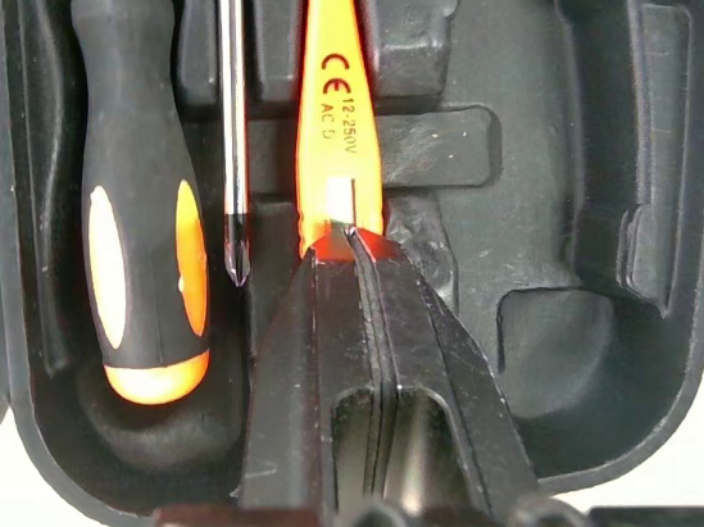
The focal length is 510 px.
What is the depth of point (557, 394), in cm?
11.8
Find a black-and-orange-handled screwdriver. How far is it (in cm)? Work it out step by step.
Pixel: (142, 259)
Opposite edges: (83, 162), (187, 153)
Apparent span = sqrt((187 - 83)**2 + (162 - 153)**2) = 104 px
Real span ~ 1.9 cm
Depth = focal length * real span / apparent span = 510 * 1.9 / 104 = 9.3 cm
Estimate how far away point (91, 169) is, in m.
0.096
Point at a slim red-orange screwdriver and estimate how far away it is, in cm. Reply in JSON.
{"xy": [336, 104], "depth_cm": 10.2}
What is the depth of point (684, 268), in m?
0.101
